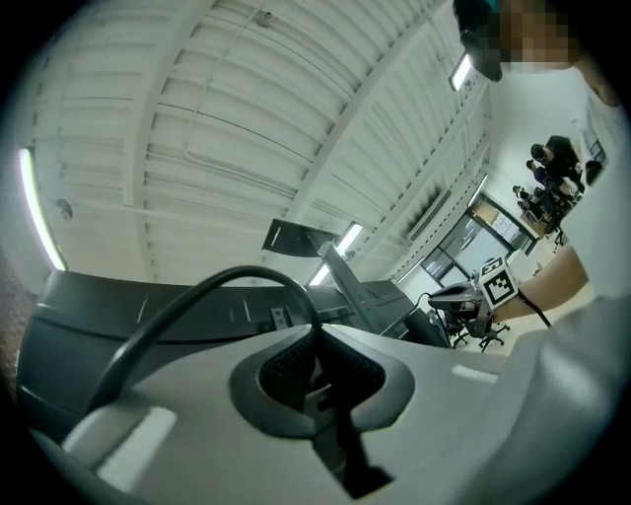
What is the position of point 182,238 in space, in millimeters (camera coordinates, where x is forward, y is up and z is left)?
(1223, 166, 1340)

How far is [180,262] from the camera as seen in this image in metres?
1.374

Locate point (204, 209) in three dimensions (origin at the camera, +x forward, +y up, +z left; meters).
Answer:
(1.157, 0.414, 1.008)

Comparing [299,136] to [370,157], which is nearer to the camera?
[299,136]

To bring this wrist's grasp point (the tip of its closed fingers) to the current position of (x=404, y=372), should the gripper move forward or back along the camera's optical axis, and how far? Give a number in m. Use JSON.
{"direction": "back", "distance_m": 0.067}

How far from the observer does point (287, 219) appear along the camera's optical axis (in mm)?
1561

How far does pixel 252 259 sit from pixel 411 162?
262.4cm

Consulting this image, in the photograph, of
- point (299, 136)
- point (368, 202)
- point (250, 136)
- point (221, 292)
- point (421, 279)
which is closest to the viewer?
point (221, 292)

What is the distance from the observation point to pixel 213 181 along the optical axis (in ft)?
3.410

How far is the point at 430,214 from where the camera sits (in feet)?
8.173

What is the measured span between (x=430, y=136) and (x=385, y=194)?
1158mm

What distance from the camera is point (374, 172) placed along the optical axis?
64.28 inches

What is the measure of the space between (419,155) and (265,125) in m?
2.124

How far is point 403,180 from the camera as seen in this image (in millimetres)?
1917

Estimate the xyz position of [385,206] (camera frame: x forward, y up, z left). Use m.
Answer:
(2.177, 0.764, -1.134)

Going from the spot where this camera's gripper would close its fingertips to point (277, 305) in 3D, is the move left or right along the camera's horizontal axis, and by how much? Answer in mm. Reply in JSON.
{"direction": "left", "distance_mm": 87}

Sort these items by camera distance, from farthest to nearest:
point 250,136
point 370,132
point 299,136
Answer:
point 370,132 > point 299,136 > point 250,136

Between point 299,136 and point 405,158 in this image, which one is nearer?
point 299,136

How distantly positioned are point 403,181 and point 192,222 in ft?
9.102

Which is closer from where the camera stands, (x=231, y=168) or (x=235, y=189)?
(x=231, y=168)

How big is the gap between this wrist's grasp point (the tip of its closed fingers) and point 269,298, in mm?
236

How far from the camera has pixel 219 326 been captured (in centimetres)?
20.6

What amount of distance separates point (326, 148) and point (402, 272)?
4.866 meters

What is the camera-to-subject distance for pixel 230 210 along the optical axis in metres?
1.283

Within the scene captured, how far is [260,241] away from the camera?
66.93 inches

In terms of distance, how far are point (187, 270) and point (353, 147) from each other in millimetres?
2346

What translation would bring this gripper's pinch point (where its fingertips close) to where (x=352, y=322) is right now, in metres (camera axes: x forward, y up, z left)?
(0.239, -0.118, -0.089)
